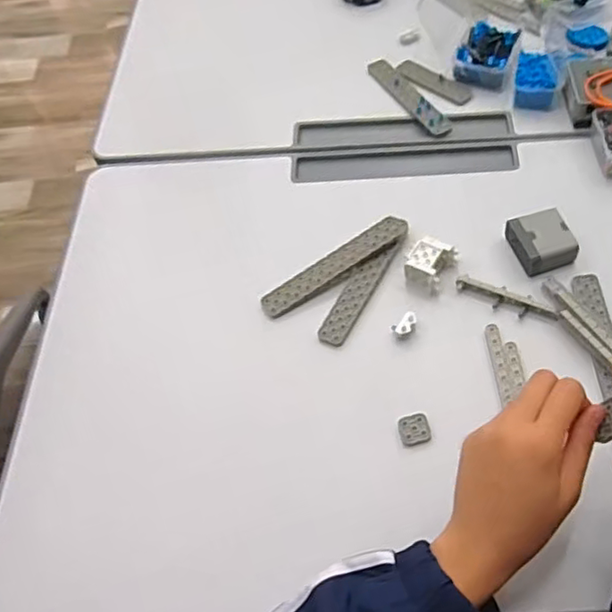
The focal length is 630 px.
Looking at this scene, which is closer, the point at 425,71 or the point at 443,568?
the point at 443,568

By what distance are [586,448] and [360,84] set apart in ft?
1.800

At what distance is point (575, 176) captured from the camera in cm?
64.5

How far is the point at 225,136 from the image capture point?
76.4 cm

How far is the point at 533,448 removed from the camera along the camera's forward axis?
344mm

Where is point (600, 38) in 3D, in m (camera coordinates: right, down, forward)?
(0.361, -0.319, 0.756)

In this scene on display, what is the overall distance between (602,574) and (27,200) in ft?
5.510

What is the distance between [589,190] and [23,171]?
155.5 centimetres

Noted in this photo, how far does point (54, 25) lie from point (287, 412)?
2.041 m

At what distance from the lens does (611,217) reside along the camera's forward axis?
0.609m

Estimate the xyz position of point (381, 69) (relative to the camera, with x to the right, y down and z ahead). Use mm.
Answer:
(99, -274, 787)

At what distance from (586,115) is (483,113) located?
11.4 centimetres

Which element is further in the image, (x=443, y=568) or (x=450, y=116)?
(x=450, y=116)

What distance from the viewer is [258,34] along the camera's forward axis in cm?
87.0

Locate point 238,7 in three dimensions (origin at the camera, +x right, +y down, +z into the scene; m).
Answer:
(-0.073, -0.380, 0.913)

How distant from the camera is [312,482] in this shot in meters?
0.515

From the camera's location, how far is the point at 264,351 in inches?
23.03

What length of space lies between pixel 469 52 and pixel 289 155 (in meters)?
0.242

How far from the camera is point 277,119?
76.8 cm

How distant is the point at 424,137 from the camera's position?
711 mm
